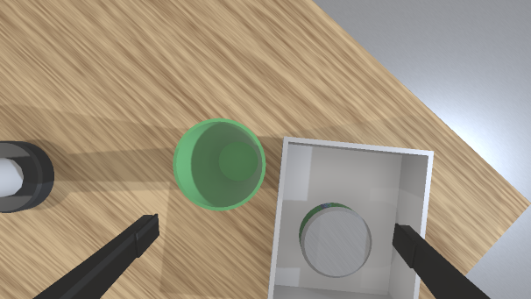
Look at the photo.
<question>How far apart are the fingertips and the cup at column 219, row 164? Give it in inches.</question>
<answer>9.6 in</answer>
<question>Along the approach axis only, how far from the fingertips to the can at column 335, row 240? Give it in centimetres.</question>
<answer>17.8 cm</answer>
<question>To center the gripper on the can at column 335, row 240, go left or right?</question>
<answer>right</answer>
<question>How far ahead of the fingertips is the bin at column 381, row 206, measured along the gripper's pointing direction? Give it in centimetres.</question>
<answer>22.1 cm</answer>
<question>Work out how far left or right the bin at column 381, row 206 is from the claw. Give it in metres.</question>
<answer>0.133 m to the right</answer>
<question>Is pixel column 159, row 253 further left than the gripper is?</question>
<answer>yes</answer>
